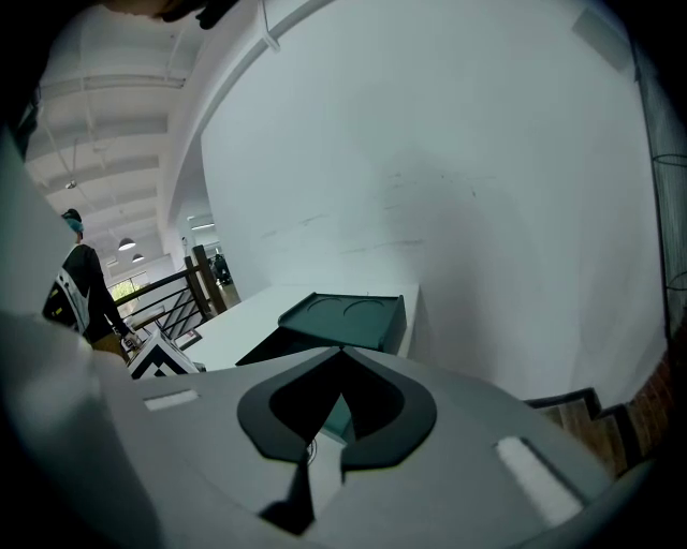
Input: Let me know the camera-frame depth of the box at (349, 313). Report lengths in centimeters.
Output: It's roughly 32.4 centimeters from the lens.
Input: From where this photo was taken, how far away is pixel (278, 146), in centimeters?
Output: Somewhere near 58.6 centimeters.
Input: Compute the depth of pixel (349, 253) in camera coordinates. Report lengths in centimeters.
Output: About 60.1 centimeters.
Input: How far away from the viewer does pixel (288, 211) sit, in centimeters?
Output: Depth: 67.8 centimeters.
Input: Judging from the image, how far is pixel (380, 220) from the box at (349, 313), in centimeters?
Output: Estimated: 32.5 centimeters.
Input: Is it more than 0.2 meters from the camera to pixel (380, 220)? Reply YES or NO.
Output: YES
